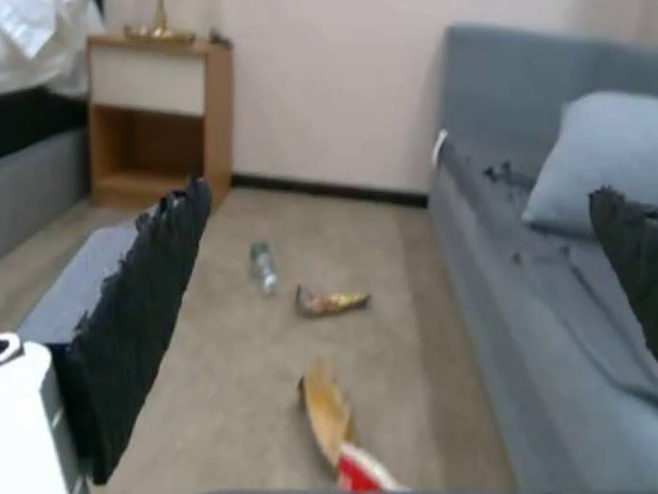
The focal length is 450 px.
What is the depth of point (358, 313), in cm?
119.2
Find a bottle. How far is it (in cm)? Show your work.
Pixel: (262, 254)
Opposite edges: (257, 243), (269, 294)
Span in pixels = sqrt((269 - 257)**2 + (294 - 243)**2) = 52 px
True span ~ 13.8 cm
Depth = focal length * true span / span in pixels = 450 * 13.8 / 52 = 119.4 cm
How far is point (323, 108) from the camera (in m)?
1.850
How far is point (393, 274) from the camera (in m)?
1.402
